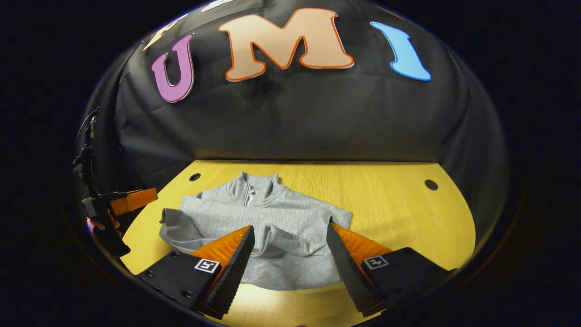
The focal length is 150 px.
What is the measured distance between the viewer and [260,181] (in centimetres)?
39.5

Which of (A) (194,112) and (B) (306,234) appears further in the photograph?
(A) (194,112)

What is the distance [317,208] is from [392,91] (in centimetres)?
40.8

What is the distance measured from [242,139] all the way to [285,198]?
0.908 ft

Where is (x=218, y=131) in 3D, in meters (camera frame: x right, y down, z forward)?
(-0.254, -0.141, 0.454)

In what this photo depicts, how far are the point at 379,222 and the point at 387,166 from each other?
0.766ft

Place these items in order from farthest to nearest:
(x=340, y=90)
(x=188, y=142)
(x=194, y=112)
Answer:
(x=188, y=142)
(x=194, y=112)
(x=340, y=90)

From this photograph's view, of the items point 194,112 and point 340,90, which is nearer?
point 340,90

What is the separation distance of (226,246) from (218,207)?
0.245 m

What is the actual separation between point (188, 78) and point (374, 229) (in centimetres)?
69.8

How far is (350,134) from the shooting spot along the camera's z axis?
1.245 ft

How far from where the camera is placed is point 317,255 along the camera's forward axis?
0.643 ft

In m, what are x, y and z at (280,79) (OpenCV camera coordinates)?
(-0.028, -0.273, 0.330)

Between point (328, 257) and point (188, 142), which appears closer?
point (328, 257)

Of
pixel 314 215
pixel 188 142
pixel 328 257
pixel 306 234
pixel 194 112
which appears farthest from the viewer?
pixel 188 142

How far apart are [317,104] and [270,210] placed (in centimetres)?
32.3

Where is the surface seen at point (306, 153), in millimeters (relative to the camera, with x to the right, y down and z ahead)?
(46, -49, 443)

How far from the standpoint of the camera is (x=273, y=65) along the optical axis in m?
0.305

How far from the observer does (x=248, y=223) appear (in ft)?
0.870

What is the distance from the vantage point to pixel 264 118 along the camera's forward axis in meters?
0.405

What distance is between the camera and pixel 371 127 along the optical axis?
35.2 cm

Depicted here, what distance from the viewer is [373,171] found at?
37.8cm

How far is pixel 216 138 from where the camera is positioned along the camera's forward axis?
470 mm
